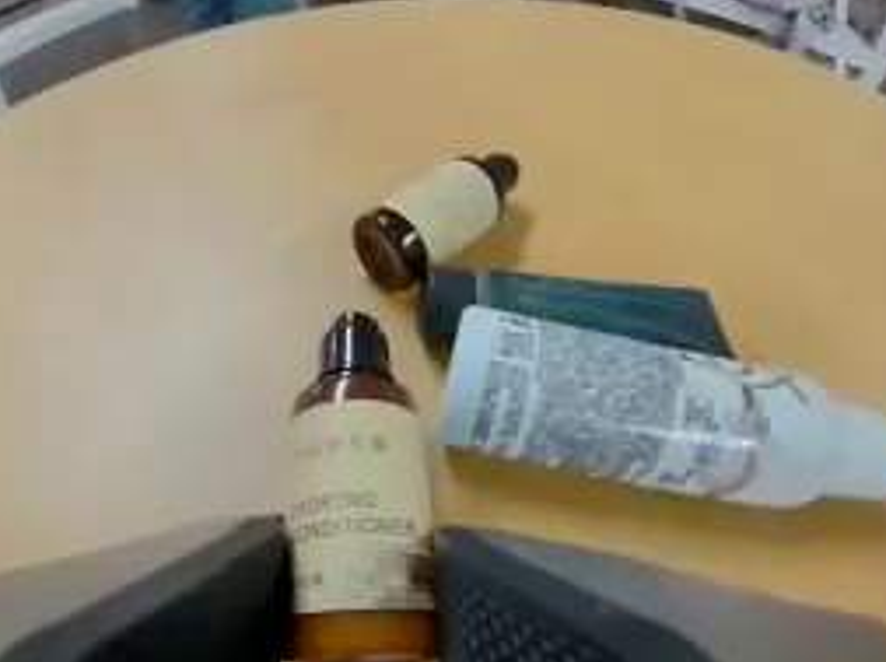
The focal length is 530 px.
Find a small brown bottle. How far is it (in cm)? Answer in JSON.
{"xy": [358, 509], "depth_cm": 10.1}
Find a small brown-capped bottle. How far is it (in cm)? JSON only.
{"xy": [453, 204], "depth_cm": 18.6}
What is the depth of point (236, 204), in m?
0.23
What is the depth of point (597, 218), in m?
0.23
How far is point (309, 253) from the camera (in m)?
0.21
